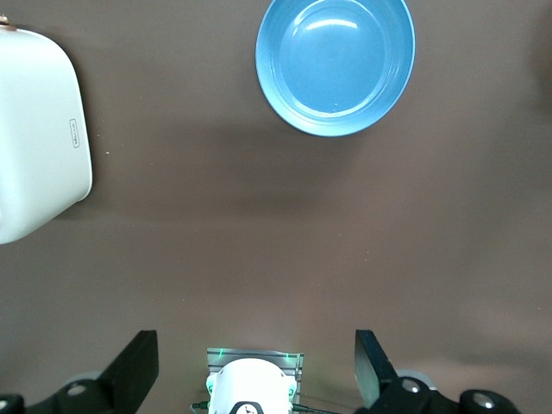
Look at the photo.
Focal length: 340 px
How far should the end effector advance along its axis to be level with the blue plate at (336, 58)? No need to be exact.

roughly 29cm

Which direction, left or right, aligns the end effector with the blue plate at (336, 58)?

right

